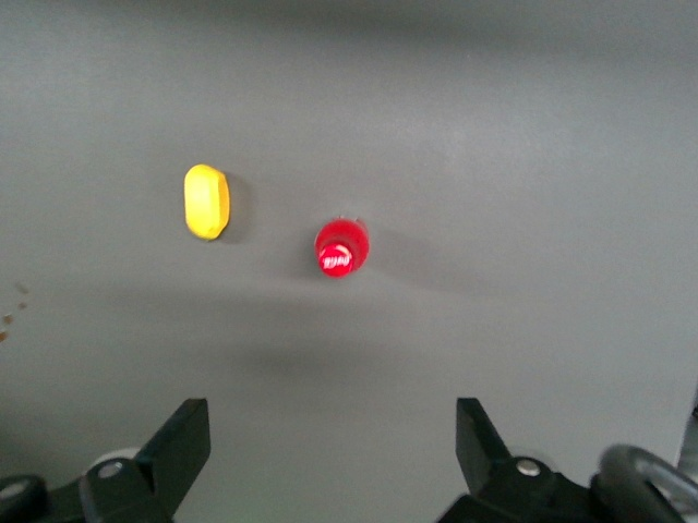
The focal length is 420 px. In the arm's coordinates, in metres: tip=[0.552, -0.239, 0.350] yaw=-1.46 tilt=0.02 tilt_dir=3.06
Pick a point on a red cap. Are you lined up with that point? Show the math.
Red cap: pixel (340, 246)
Going straight down, the gripper lands at: (348, 262)
Error right in the image ≈ -0.002 m
Error up in the image ≈ 0.040 m
Image right, in the arm's axes = (cos(yaw), sin(yaw)) = (cos(-1.46), sin(-1.46)) = (0.111, -0.994)
Image up, in the arm's axes = (-sin(yaw), cos(yaw)) = (0.994, 0.111)
Move = error right × image right + error up × image up = -0.002 × (0.111, -0.994) + 0.040 × (0.994, 0.111) = (0.040, 0.006) m
Target = tip + move = (0.552, -0.239) + (0.040, 0.006) = (0.592, -0.233) m
Distance to move = √(0.040² + 0.006²) = 0.040 m
Lined up (within 0.02 m)? 0.040 ≥ 0.02, so no
